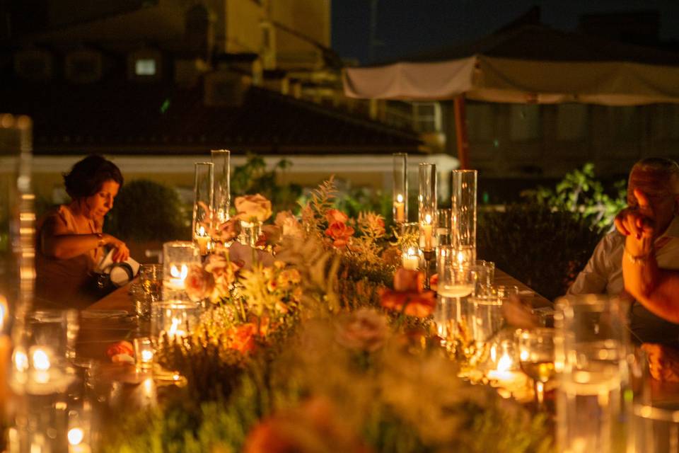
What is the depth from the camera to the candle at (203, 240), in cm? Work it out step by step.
Edge pixels: (198, 226), (207, 253)
True size across the view ≈ 11.5 cm
Apparent size = sqrt((207 - 198)^2 + (253 - 226)^2) = 28 px
Focal length ≈ 890 px
Distance = focal length * true size / apparent size = 890 * 11.5 / 28 = 365.5 cm
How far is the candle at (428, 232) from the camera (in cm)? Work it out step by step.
Edge pixels: (427, 213), (426, 251)
True size across the view ≈ 17.3 cm
Apparent size = sqrt((427 - 426)^2 + (251 - 213)^2) = 38 px
Distance = focal length * true size / apparent size = 890 * 17.3 / 38 = 405.2 cm
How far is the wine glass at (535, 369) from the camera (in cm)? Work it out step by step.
Edge pixels: (533, 329), (539, 405)
True size across the view ≈ 19.2 cm
Apparent size = sqrt((539 - 533)^2 + (405 - 329)^2) = 76 px
Distance = focal length * true size / apparent size = 890 * 19.2 / 76 = 224.8 cm
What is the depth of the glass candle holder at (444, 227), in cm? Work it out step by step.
Edge pixels: (444, 208), (443, 245)
True size across the view ≈ 17.0 cm
Apparent size = sqrt((444 - 443)^2 + (245 - 208)^2) = 37 px
Distance = focal length * true size / apparent size = 890 * 17.0 / 37 = 408.9 cm
